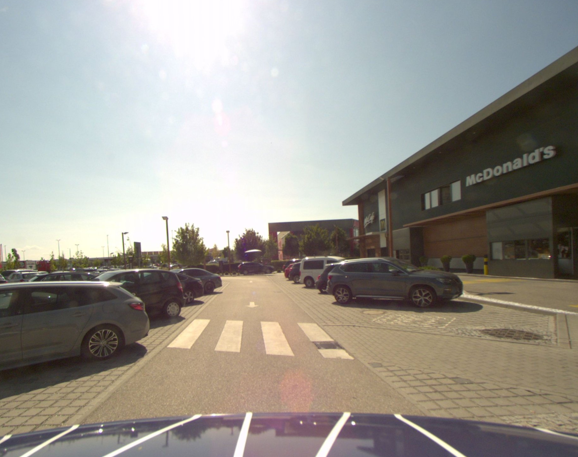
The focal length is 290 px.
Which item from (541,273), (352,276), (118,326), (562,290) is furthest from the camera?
(541,273)

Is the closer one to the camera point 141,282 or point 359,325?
point 359,325

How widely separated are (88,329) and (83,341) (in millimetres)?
200

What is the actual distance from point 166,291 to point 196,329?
5.77ft

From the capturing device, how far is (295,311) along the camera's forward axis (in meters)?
10.2

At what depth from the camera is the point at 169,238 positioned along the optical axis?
2485cm

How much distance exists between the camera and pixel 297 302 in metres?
12.5

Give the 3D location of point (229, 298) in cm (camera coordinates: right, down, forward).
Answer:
(-311, 354, 1409)

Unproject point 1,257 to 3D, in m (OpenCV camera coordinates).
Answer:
(-48.29, 4.57, 42.10)

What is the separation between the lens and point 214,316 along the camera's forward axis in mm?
9296

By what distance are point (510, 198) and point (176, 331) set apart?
1978 cm

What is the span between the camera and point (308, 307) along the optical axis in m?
11.1

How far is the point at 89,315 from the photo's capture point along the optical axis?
4382 millimetres

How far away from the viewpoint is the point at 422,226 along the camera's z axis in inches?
1059

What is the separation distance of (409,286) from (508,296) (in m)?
4.83

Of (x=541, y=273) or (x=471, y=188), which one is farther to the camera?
(x=471, y=188)

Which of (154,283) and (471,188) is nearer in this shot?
(154,283)

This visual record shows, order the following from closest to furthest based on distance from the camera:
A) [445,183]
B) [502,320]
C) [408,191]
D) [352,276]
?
[502,320] → [352,276] → [445,183] → [408,191]

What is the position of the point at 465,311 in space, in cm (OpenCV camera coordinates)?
(515, 252, 916)

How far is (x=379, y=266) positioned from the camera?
33.5ft

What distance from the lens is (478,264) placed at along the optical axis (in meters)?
20.7

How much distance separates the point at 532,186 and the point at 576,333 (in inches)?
548

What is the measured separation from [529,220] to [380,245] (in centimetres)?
1905
